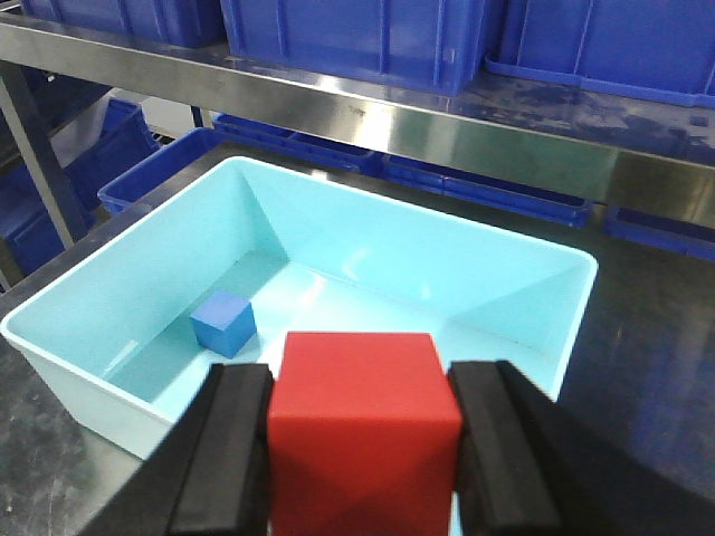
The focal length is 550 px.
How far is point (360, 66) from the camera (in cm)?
65.9
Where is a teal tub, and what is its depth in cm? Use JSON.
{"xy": [67, 336], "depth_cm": 38.2}
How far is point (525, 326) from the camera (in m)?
0.441
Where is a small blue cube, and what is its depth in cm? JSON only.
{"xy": [225, 324], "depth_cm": 41.9}
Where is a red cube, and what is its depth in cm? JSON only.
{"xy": [360, 391], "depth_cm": 10.3}
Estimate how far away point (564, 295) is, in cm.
40.4
